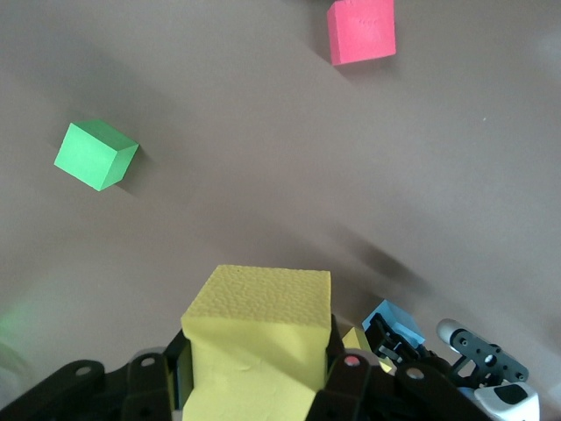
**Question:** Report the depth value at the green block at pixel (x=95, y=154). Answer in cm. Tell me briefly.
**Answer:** Maybe 40.6 cm.

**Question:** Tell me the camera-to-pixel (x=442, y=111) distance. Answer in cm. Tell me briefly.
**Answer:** The camera is 44.9 cm from pixel (x=442, y=111).

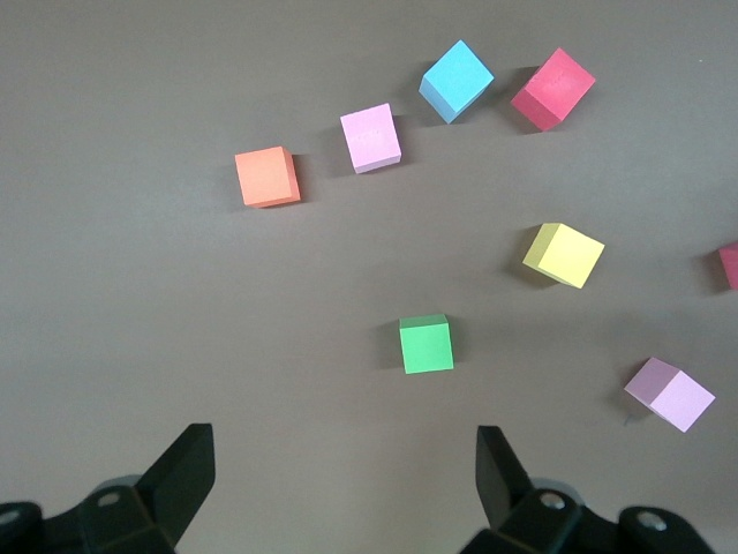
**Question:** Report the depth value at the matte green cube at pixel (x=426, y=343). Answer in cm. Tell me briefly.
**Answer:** Maybe 56.6 cm.

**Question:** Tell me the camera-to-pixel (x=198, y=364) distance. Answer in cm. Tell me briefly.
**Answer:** The camera is 63.8 cm from pixel (x=198, y=364).

